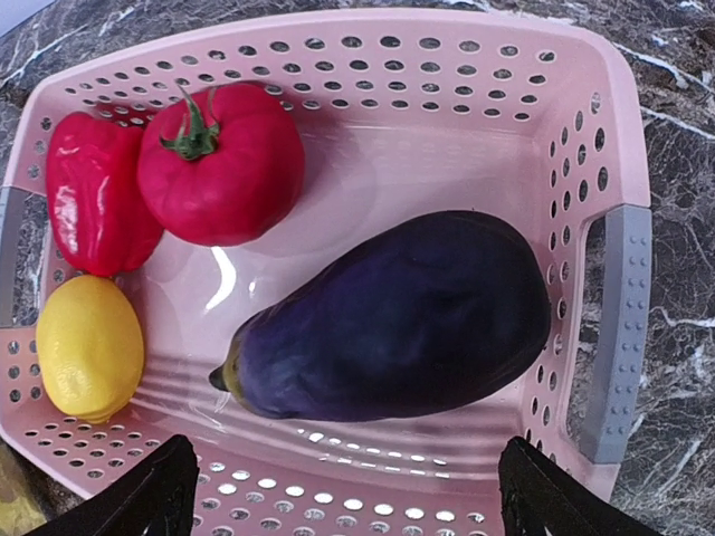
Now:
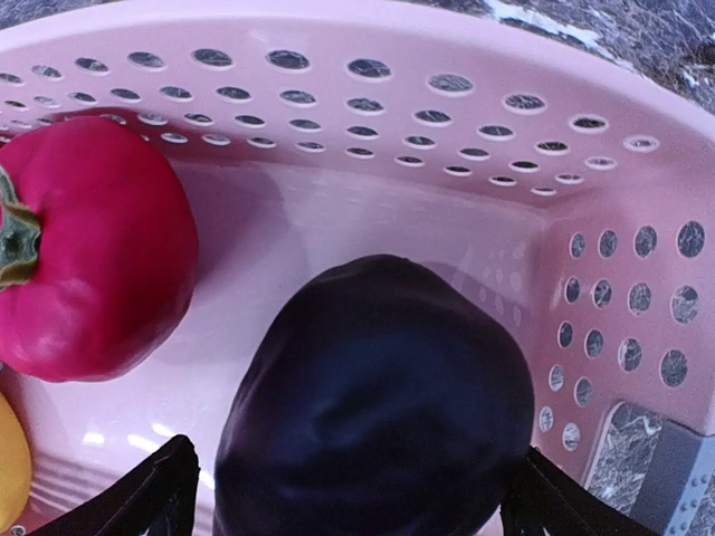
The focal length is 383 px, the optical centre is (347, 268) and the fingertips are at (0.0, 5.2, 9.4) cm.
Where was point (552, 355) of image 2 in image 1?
[549, 227]
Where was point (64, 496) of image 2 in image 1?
[165, 396]
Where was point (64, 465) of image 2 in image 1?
[171, 362]
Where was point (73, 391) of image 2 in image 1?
[190, 287]
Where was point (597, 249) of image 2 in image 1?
[560, 144]
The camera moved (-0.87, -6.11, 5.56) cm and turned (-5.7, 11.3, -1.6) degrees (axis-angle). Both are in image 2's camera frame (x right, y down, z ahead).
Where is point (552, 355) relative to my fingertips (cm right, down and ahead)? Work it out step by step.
Same point in image 1: (549, 227)
Lens distortion: too large to triangulate
Estimated depth ~ 11.3 cm
Right of the camera ~ 6.8 cm
Down from the camera ~ 2.9 cm
Offset = (right, down, depth) - fingertips = (6.8, 2.9, 11.3) - (0.0, 5.2, 9.4) = (6.8, -2.3, 1.9) cm
Would closing now pinch that exact spot? no
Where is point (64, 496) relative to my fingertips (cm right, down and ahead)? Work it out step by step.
Same point in image 1: (165, 396)
Lens distortion: too large to triangulate
Estimated depth ~ 13.4 cm
Right of the camera ~ -14.5 cm
Down from the camera ~ 11.6 cm
Offset = (right, down, depth) - fingertips = (-14.5, 11.6, 13.4) - (0.0, 5.2, 9.4) = (-14.5, 6.4, 4.0) cm
Would closing now pinch that exact spot? no
